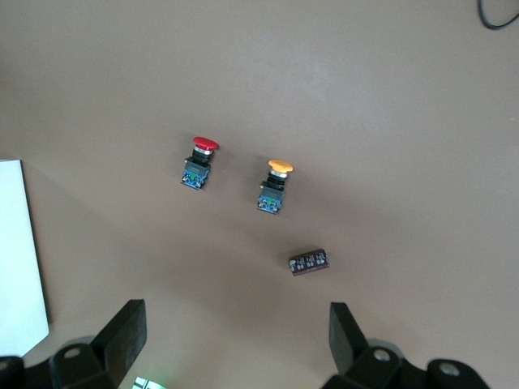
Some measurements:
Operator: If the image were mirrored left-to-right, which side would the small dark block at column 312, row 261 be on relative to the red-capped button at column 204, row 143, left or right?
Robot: Left.
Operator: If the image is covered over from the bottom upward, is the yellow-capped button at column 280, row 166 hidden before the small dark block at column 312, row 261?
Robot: No.
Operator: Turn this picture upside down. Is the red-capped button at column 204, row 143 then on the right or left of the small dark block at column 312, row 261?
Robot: Right.
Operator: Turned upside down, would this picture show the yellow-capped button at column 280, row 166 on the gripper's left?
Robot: Yes.
